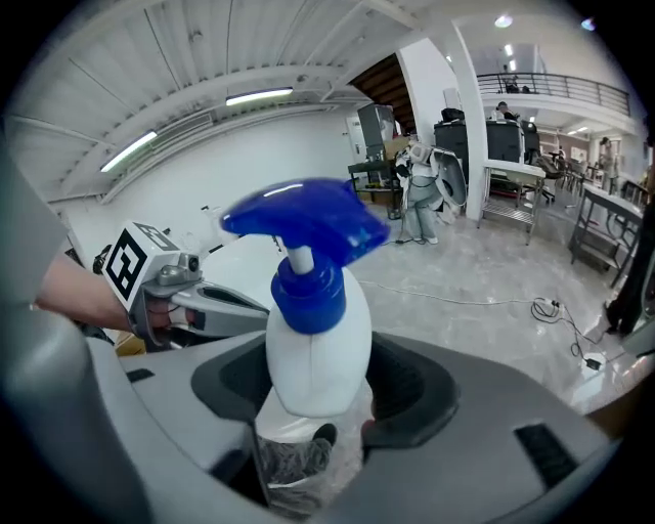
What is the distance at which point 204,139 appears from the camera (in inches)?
90.98

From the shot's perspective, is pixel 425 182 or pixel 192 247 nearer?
pixel 425 182

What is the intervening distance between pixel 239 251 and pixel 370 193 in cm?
288.6

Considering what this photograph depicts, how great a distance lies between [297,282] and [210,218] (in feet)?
12.716

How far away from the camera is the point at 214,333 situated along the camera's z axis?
0.128m

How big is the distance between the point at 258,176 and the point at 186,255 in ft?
12.993

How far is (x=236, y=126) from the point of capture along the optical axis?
2466 mm

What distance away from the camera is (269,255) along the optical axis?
1.112 meters

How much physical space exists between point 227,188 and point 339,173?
10.317ft

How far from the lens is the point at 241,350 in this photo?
0.062m

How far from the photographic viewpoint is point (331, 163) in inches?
162.06

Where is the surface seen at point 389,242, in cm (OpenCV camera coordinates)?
(74.0, -20.0, 172.7)

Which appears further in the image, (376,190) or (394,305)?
(376,190)

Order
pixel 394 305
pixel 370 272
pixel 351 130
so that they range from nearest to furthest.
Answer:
pixel 394 305 → pixel 370 272 → pixel 351 130

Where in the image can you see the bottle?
(317,344)

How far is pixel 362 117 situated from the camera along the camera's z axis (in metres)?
2.503

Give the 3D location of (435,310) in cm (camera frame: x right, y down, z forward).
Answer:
(74.8, 35.3, 90.0)

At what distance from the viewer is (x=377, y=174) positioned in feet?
8.898
